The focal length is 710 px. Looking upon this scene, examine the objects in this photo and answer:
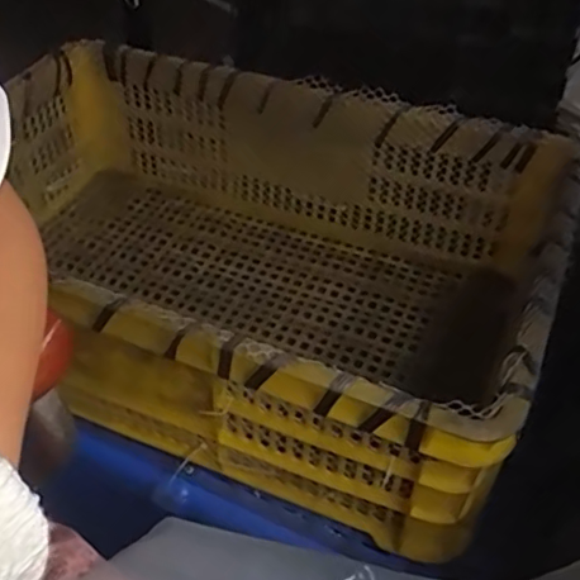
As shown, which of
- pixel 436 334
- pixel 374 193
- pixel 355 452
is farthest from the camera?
pixel 374 193

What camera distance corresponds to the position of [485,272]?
86.6 centimetres

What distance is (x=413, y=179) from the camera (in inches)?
33.17

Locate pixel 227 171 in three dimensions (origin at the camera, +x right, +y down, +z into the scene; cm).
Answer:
(-8.4, -15.5, 94.5)

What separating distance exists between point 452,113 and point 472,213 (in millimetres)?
122

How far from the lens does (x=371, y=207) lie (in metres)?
0.885

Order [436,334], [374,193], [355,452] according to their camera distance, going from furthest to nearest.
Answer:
[374,193], [436,334], [355,452]

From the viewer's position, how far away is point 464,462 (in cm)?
49.8

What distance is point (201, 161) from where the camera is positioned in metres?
0.954

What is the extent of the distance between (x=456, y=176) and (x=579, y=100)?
35.8 cm

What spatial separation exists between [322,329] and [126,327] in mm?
293

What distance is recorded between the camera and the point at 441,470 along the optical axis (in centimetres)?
52.2

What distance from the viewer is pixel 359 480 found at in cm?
57.5

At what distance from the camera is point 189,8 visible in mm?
1194

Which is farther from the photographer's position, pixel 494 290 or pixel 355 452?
pixel 494 290

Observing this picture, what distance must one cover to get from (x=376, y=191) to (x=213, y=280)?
22.2cm

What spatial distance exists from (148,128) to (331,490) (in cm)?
57.0

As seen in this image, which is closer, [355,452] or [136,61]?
[355,452]

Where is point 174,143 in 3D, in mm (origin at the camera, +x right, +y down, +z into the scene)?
(-156, -194, 958)

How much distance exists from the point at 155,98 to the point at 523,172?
45.9 cm

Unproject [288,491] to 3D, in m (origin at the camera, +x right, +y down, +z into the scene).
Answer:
(-0.002, 0.180, 0.625)

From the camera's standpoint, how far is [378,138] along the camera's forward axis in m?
0.832
